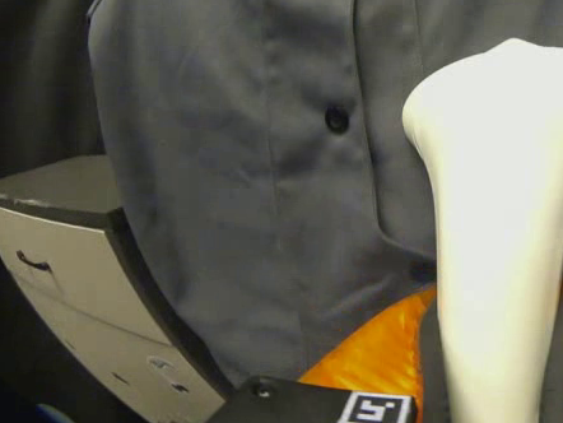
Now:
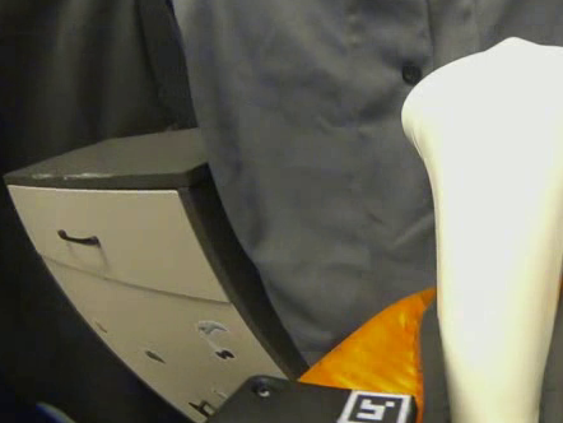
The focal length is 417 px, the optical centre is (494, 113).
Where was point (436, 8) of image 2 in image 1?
[366, 34]
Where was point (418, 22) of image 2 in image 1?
[342, 51]
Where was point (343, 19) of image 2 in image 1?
[259, 47]
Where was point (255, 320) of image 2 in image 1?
[197, 362]
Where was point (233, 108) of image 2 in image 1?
[149, 148]
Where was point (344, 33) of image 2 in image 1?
[260, 65]
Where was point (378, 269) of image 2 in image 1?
[309, 336]
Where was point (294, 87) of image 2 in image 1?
[208, 127]
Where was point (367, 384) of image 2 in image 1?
on the gripper
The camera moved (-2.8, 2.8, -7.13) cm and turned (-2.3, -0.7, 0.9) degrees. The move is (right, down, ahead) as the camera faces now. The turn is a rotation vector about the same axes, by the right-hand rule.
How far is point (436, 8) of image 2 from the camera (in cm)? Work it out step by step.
Same point in image 1: (366, 34)
Lens distortion: too large to triangulate
Depth ≈ 29.1 cm
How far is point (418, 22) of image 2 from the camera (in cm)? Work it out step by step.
Same point in image 1: (342, 51)
Lens distortion: too large to triangulate
Depth ≈ 29.0 cm
